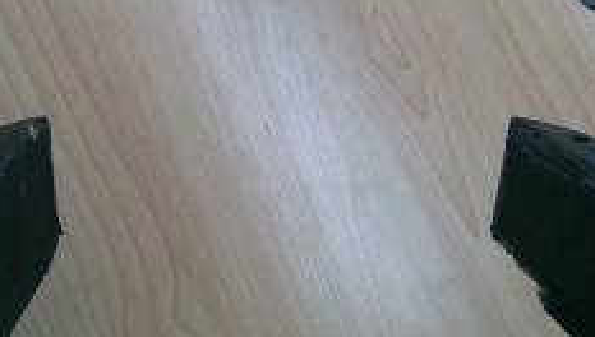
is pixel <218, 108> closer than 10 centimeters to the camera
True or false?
false
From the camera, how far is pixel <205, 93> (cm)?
The camera is 26.8 centimeters from pixel <205, 93>.
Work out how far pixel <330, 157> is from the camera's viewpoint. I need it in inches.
I'd estimate 11.4 inches.
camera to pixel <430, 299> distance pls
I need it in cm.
The camera is 31.1 centimeters from pixel <430, 299>.
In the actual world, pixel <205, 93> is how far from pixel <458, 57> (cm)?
Around 13.6 centimeters.
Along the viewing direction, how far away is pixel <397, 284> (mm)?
I'd say 305 millimeters.
